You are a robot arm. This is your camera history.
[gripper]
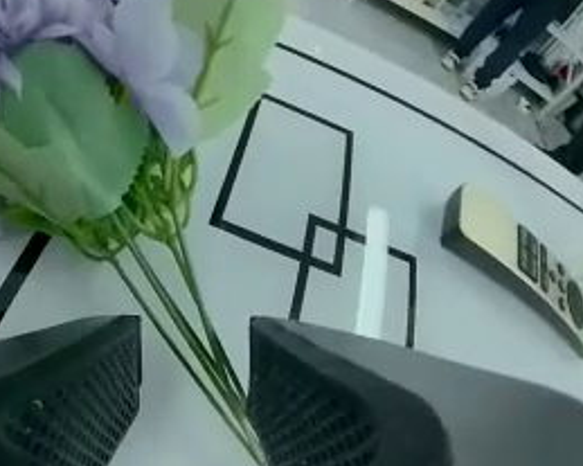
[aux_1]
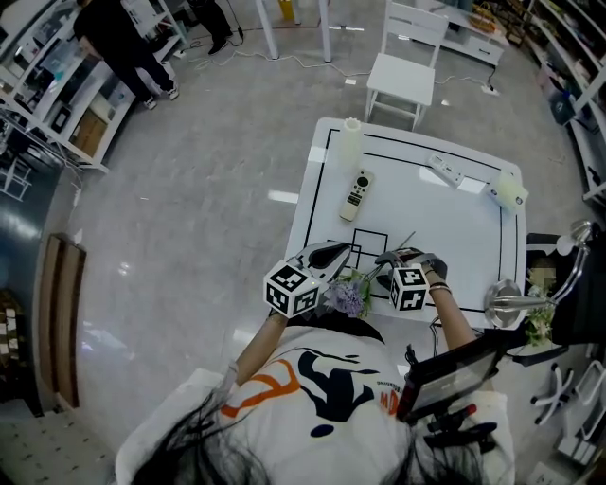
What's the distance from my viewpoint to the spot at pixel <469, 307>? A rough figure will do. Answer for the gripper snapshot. 0.20m.
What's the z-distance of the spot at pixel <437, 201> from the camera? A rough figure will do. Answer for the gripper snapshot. 0.23m.
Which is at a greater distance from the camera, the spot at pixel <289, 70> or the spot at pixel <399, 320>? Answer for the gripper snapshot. The spot at pixel <289, 70>.
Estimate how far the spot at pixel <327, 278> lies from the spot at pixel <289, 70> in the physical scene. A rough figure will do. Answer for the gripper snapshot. 0.14m.
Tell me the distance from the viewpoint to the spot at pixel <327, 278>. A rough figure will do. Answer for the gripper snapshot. 0.17m.
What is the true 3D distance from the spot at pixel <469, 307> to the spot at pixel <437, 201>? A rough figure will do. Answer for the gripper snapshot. 0.07m.
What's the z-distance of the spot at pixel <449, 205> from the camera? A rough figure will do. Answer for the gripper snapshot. 0.22m.
